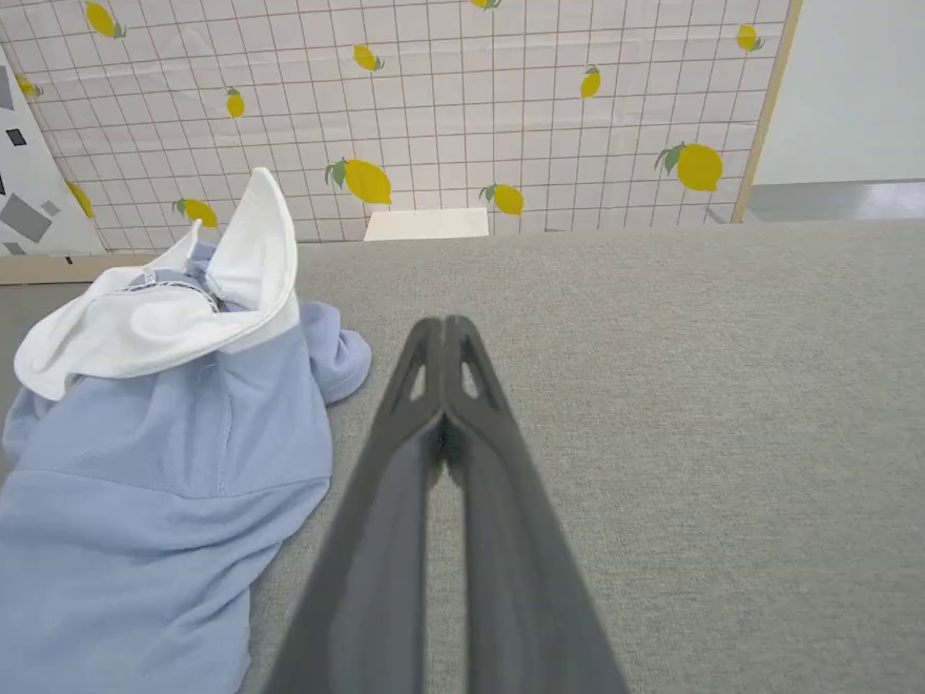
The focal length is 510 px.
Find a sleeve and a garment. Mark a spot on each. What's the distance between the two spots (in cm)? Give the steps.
Sleeve: pixel (338, 350), depth ≈ 29.9 cm
Garment: pixel (166, 482), depth ≈ 22.3 cm
Offset in the image plane ≈ 8.1 cm
Depth offset = 29.9 - 22.3 = 7.6 cm
Total distance = √(offset in the image plane² + depth offset²) = √(8.1² + 7.6²) = 11.1 cm
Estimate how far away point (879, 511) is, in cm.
21.8
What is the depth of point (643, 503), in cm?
23.3
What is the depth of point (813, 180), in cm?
108.3
